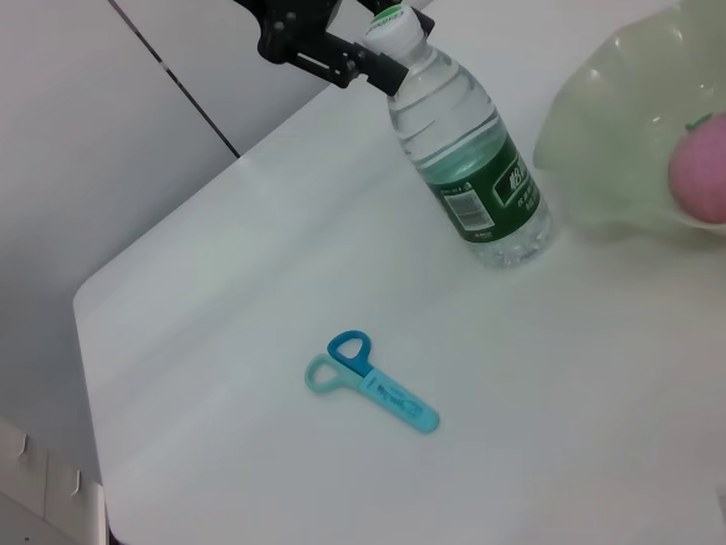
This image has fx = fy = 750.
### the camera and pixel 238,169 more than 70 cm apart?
yes

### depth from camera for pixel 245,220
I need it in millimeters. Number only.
739

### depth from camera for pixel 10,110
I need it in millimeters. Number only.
762

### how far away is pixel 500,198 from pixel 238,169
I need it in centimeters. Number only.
44.2

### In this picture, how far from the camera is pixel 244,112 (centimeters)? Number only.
86.8

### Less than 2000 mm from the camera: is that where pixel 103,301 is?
yes

